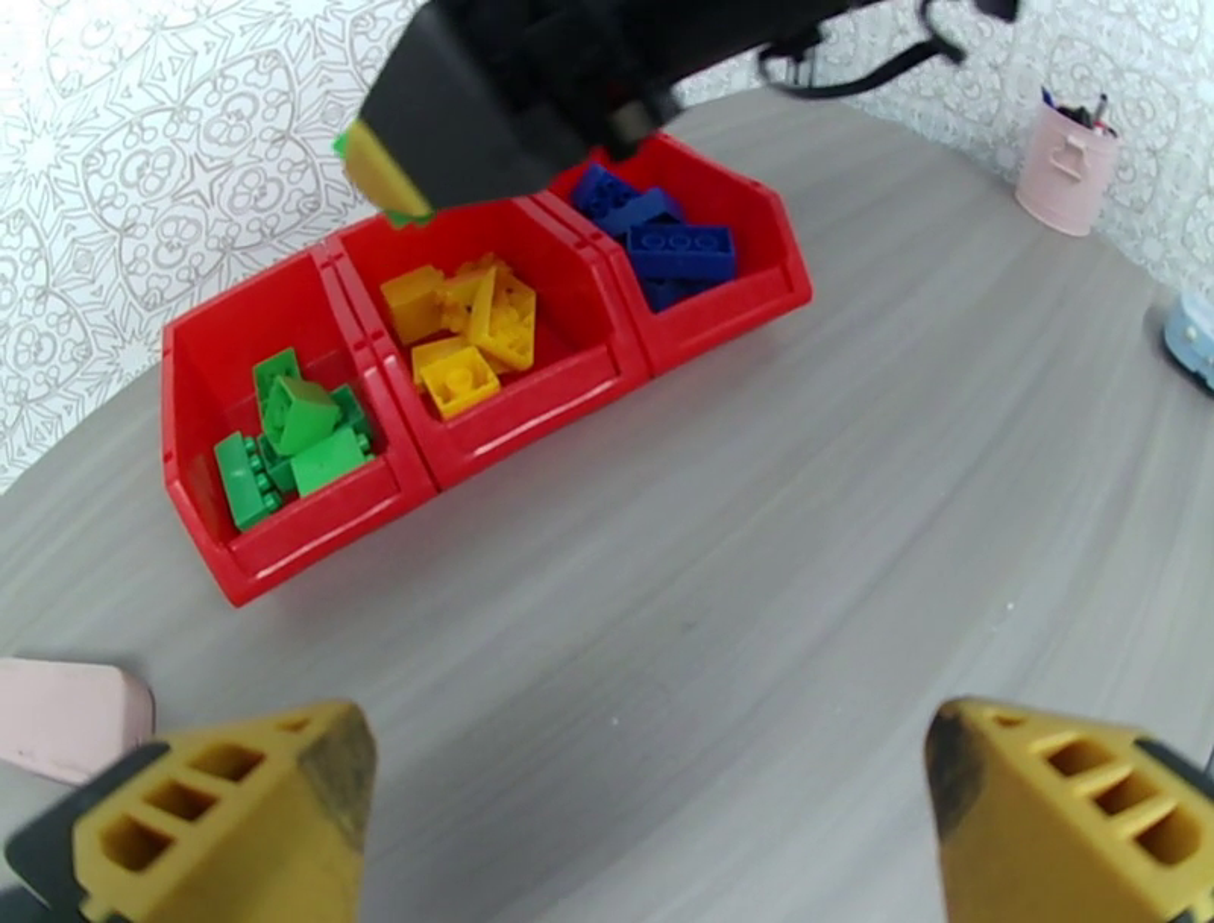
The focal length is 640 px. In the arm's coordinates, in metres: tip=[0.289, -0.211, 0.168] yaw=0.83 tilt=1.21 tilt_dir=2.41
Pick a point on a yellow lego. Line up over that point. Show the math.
Yellow lego: at (462, 380)
Going straight down, the gripper lands at: (647, 842)
Error right in the picture ≈ -0.089 m
Error up in the picture ≈ 0.207 m
Picture right, in the arm's axes = (cos(yaw), sin(yaw)) = (cos(0.83), sin(0.83)) = (0.675, 0.738)
Picture up, in the arm's axes = (-sin(yaw), cos(yaw)) = (-0.738, 0.675)
Move = error right × picture right + error up × picture up = -0.089 × (0.675, 0.738) + 0.207 × (-0.738, 0.675) = (-0.213, 0.074) m
Goal = tip + move = (0.289, -0.211) + (-0.213, 0.074) = (0.076, -0.137) m
Distance to move = √((-0.213)² + 0.074²) = 0.225 m
Lined up to begin with (within 0.02 m)? 0.225 ≥ 0.02, so no
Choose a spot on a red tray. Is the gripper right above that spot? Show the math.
Red tray: at (293, 305)
Going straight down, the gripper lands at: (647, 842)
Error right in the picture ≈ -0.214 m
Error up in the picture ≈ 0.270 m
Picture right, in the arm's axes = (cos(yaw), sin(yaw)) = (cos(0.83), sin(0.83)) = (0.675, 0.738)
Picture up, in the arm's axes = (-sin(yaw), cos(yaw)) = (-0.738, 0.675)
Move = error right × picture right + error up × picture up = -0.214 × (0.675, 0.738) + 0.270 × (-0.738, 0.675) = (-0.344, 0.024) m
Goal = tip + move = (0.289, -0.211) + (-0.344, 0.024) = (-0.055, -0.187) m
Distance to move = √((-0.344)² + 0.024²) = 0.345 m
Lined up (within 0.02 m)? 0.345 ≥ 0.02, so no
